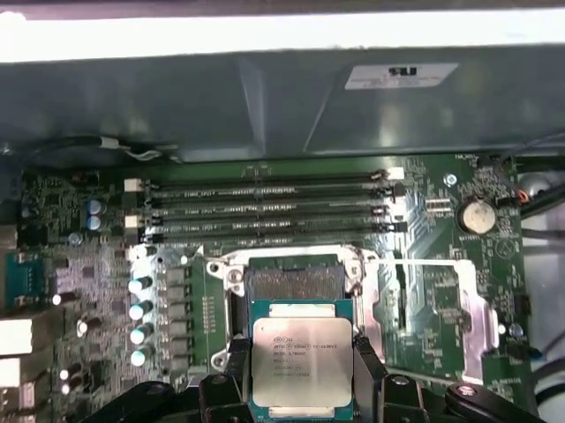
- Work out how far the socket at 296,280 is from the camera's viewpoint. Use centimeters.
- Roughly 20.8 centimeters from the viewpoint.
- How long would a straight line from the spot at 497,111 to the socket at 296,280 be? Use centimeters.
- My estimate is 13.1 centimeters.
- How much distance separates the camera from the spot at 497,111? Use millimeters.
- I'd say 144 millimeters.
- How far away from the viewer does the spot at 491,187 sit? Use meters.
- The camera is 0.217 meters from the spot at 491,187.
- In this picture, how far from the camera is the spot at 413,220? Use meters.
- About 0.215 meters from the camera.
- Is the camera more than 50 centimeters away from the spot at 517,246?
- No.
